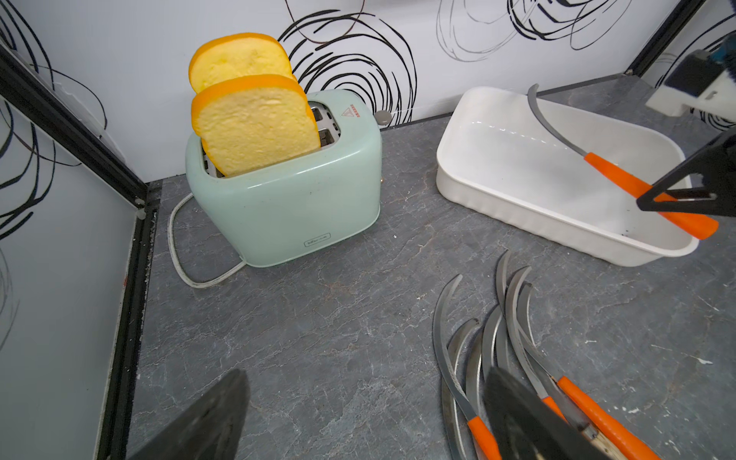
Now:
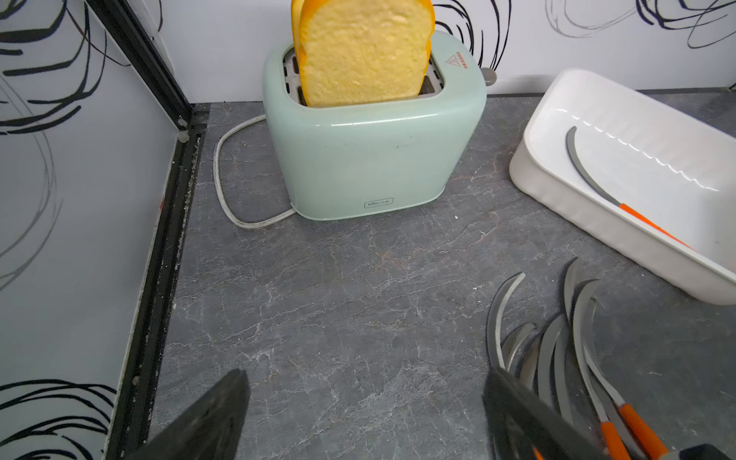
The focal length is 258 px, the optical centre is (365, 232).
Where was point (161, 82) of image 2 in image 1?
[112, 172]
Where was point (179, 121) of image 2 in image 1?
[137, 200]
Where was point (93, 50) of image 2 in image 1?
[42, 160]
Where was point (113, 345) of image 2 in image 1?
[83, 428]
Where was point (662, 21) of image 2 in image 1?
[542, 35]
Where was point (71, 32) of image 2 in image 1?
[20, 150]
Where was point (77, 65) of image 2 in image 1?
[27, 177]
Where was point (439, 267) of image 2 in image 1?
[384, 286]
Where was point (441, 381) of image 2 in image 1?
[396, 392]
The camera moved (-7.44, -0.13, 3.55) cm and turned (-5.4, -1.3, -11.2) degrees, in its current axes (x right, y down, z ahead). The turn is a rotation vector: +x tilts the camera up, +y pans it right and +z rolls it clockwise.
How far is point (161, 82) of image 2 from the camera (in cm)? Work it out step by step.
Match in image 1: (112, 172)
Lens distortion: small, but non-square pixels can throw off triangulation
Depth by eye: about 39.9 cm
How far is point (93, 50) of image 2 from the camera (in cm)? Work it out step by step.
Match in image 1: (42, 160)
Lens distortion: small, but non-square pixels can throw off triangulation
Depth by eye: about 31.4 cm
